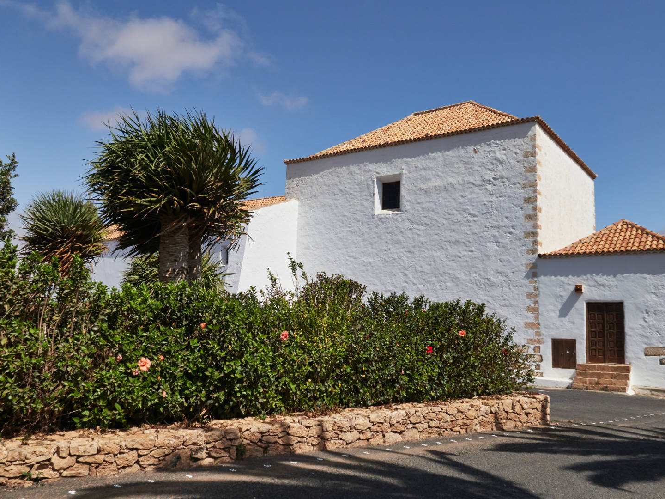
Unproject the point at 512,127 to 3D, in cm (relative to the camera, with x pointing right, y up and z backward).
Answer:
(509, 346, -1561)

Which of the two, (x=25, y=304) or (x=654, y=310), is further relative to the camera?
(x=654, y=310)

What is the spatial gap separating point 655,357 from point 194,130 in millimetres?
11590

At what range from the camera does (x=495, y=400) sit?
7594mm

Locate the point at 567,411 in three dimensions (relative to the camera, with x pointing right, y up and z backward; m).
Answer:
(4.11, -2.83, -9.67)

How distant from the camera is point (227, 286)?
16132 mm

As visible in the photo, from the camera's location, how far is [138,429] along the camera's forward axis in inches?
200

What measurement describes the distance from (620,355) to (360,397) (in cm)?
957

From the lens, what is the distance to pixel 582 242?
1506 centimetres

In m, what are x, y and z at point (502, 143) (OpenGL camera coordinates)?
(4.84, 3.04, -15.73)

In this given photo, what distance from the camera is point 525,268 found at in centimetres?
1479

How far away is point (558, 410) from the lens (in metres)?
9.82

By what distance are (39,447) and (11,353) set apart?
87cm

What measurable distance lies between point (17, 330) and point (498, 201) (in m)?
13.3

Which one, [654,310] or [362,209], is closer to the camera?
[654,310]

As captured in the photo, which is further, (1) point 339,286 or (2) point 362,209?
(2) point 362,209

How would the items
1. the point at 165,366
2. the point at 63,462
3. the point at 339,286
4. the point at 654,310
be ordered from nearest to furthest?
the point at 63,462 < the point at 165,366 < the point at 339,286 < the point at 654,310

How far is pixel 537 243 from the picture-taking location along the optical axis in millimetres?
14675

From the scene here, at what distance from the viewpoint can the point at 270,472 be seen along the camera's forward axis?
4.92 m

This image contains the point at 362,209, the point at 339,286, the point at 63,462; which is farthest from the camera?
the point at 362,209

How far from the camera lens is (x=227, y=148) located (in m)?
9.53

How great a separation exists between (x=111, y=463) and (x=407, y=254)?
1300 centimetres

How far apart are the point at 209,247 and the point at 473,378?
16.9 ft
